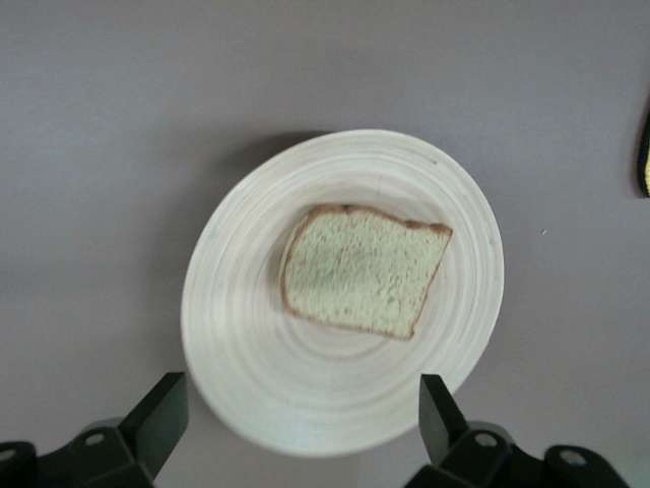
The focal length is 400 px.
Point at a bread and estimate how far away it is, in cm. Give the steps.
Location: (360, 266)
Edge pixels: (347, 327), (376, 208)
Apparent span = √((376 − 347)² + (327 − 208)²) = 122 px
Physical span ≈ 11.2 cm
Distance from the camera = focal length × physical span / apparent span = 400 × 11.2 / 122 = 36.7 cm
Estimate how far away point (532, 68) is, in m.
0.393
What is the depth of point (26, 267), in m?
0.293
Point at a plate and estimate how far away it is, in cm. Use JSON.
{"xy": [306, 388], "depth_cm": 38.1}
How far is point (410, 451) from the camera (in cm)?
47.2
